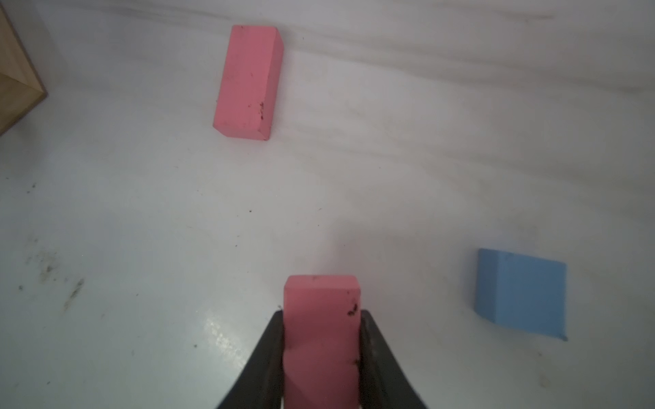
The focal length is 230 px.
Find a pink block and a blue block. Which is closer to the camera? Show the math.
Pink block: at (256, 48), depth: about 13.2 cm
Blue block: at (522, 283), depth: about 10.4 cm
Comparison: 10.4 < 13.2
Closer: blue block
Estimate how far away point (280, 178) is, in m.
0.135
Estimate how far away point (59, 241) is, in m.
0.146
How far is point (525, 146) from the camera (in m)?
0.125
